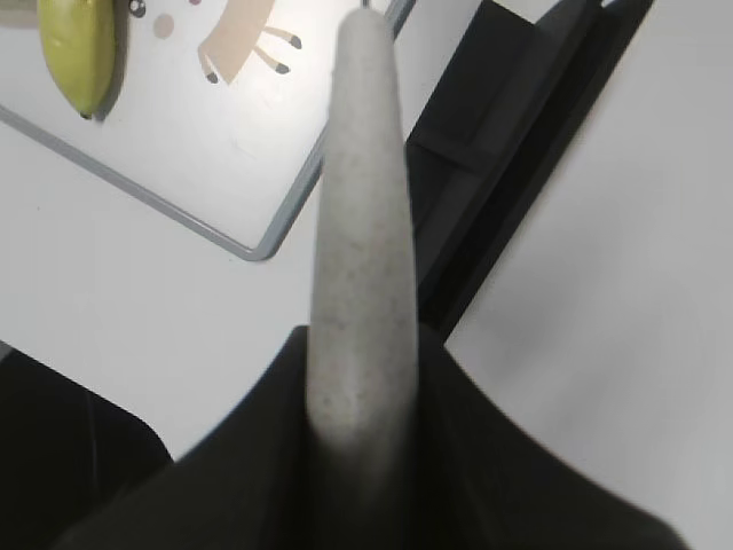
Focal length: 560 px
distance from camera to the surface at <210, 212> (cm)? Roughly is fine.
32
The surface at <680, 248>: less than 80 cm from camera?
yes
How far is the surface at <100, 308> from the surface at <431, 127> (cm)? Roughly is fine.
22
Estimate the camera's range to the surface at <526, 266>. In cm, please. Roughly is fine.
32
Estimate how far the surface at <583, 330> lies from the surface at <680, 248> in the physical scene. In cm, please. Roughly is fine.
7
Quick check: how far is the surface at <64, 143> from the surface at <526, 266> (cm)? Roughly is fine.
27
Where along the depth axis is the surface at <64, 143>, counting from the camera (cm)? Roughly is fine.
32
